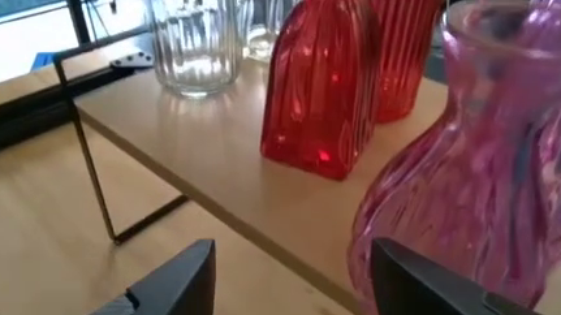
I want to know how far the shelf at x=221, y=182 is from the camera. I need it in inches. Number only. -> 8.8
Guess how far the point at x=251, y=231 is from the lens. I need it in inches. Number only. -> 7.9
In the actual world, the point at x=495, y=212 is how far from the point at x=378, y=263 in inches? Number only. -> 2.0
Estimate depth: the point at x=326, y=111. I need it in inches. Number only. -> 8.2
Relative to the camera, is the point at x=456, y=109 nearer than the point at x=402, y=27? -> Yes
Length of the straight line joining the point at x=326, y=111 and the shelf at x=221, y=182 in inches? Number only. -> 2.6
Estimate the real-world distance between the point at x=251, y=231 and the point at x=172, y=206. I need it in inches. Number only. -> 9.2
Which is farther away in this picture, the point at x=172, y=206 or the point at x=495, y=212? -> point at x=172, y=206
